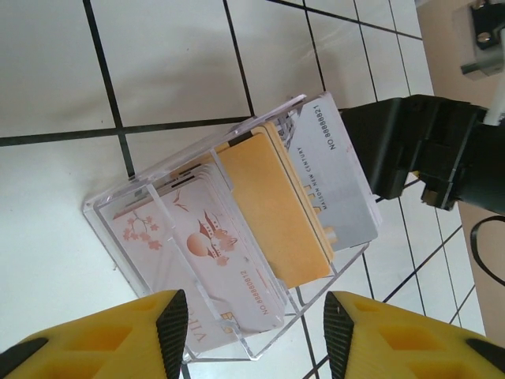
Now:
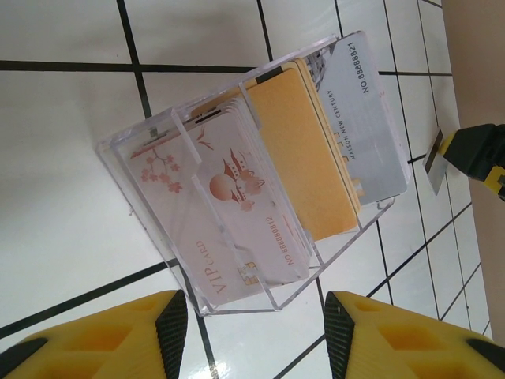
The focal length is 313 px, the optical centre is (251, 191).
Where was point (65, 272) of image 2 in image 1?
hidden
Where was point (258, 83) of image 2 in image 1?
[230, 146]
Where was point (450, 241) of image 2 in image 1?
[440, 266]
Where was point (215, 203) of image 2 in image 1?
[192, 259]
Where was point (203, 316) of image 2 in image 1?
[187, 362]
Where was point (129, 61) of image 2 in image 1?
[113, 126]
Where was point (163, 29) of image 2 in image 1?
[145, 92]
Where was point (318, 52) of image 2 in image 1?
[287, 114]
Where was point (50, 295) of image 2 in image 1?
hidden
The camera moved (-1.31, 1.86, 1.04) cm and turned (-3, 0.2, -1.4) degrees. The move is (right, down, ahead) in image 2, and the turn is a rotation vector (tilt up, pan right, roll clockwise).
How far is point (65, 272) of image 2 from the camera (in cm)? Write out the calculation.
Match in image 1: hidden, so can't triangulate
Estimated depth ≈ 13.1 cm
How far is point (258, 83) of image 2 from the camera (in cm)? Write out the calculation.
Match in image 1: (230, 146)
Lens distortion: small
Corrected for the turn = (230, 146) rotated by (3, -0.2, 1.4) degrees = (230, 129)
Shift in y = 129 - 83 = 46 px
Pixels from centre = 129 - 191 = -62 px
Depth = (focal length × move down - pixels from centre × move ahead) / shift = (313 × 1.86 - (-62) × 1.04) / 46 = (582.18 - (-64.48)) / 46 = 646.66 / 46 = 14.1 cm
